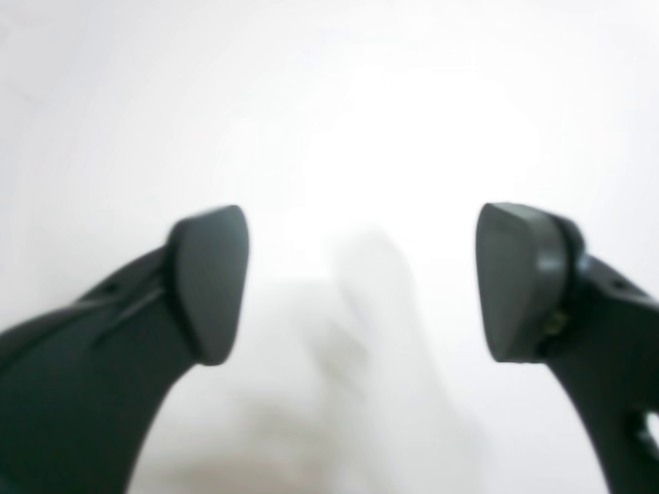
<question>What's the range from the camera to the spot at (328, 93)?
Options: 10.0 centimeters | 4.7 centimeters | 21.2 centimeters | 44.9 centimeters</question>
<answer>21.2 centimeters</answer>
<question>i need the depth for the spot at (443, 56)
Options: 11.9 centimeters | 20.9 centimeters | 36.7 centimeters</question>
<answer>20.9 centimeters</answer>
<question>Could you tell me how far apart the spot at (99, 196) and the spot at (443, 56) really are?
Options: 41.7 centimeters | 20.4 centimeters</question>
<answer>20.4 centimeters</answer>
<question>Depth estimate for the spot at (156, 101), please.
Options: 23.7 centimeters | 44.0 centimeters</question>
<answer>23.7 centimeters</answer>
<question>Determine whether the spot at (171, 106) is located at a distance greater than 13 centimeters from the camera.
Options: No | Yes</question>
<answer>Yes</answer>
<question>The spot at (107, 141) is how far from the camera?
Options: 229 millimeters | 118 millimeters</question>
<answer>229 millimeters</answer>
